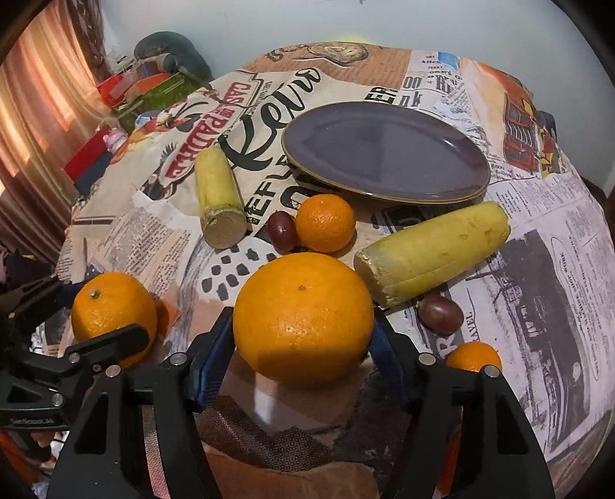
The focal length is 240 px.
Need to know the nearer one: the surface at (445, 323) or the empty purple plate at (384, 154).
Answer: When the surface at (445, 323) and the empty purple plate at (384, 154) are compared by distance to the camera, the closer is the surface at (445, 323).
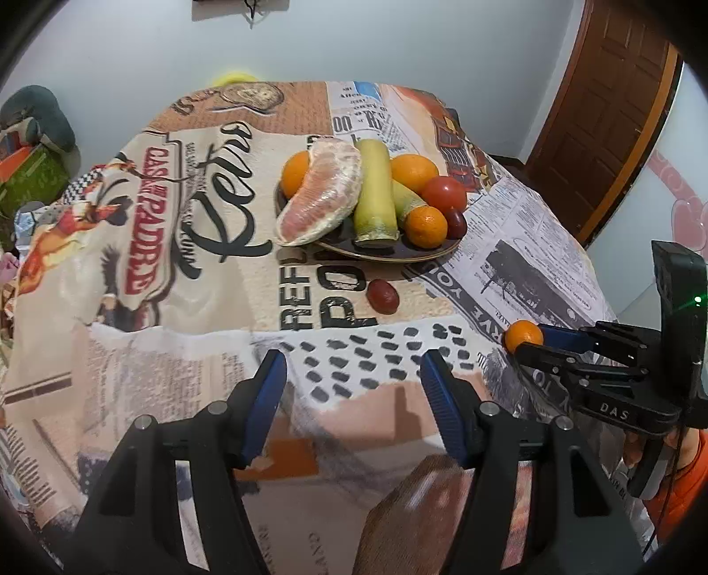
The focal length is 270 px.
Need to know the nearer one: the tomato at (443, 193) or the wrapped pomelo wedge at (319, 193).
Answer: When the tomato at (443, 193) and the wrapped pomelo wedge at (319, 193) are compared by distance to the camera, the closer is the wrapped pomelo wedge.
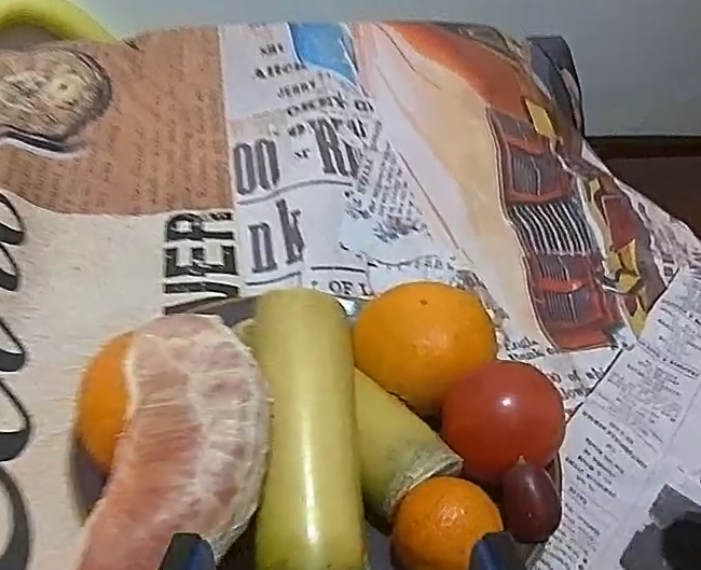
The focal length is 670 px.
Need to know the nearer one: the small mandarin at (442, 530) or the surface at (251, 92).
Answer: When the small mandarin at (442, 530) and the surface at (251, 92) are compared by distance to the camera, the closer is the small mandarin at (442, 530).
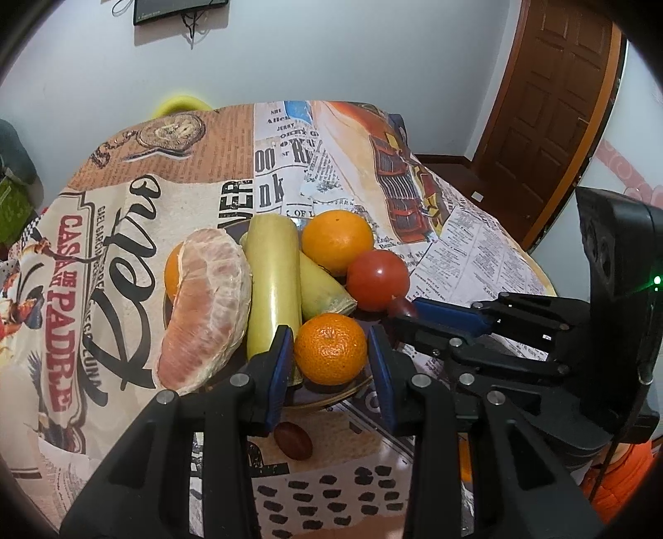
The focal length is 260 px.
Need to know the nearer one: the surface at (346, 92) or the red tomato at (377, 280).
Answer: When the surface at (346, 92) and the red tomato at (377, 280) are compared by distance to the camera, the closer is the red tomato at (377, 280).
